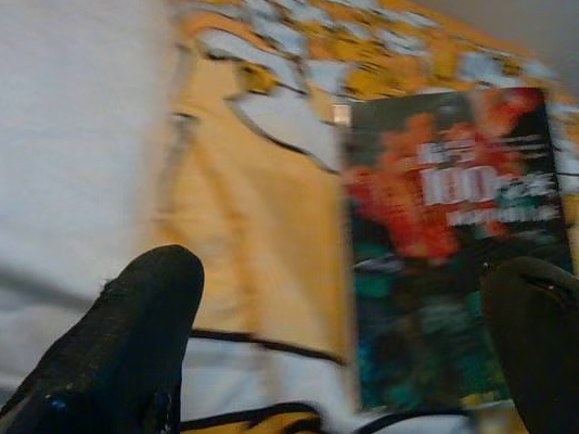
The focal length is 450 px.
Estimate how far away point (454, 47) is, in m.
0.877
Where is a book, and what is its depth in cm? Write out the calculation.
Location: (451, 187)
Edge pixels: (446, 92), (470, 406)
Size in the image = sqrt((470 - 446)**2 + (406 - 92)**2) = 315 px
True size ~ 20.5 cm
Depth = focal length * true size / size in the image = 450 * 20.5 / 315 = 29.3 cm
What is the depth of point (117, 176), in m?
0.345
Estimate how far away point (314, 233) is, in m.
0.305
